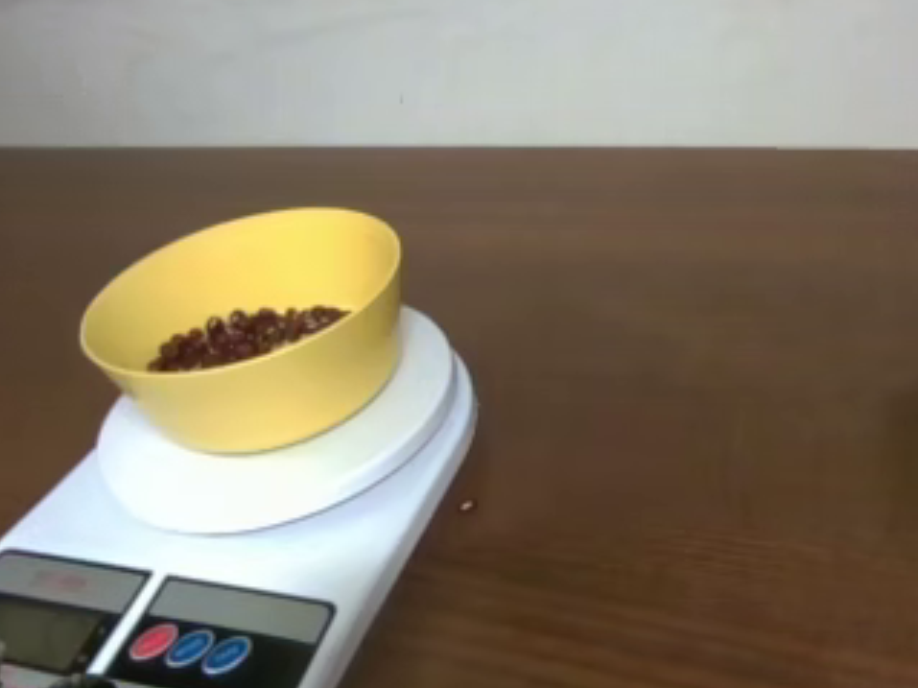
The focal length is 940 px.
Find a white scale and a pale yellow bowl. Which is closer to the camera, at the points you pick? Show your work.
White scale: at (185, 580), depth: about 31.6 cm
Pale yellow bowl: at (309, 257), depth: about 39.4 cm
Depths: 31.6 < 39.4
Closer to the camera: white scale
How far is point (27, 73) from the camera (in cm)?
73.9
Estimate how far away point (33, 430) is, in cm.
44.1
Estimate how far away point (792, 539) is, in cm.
33.0
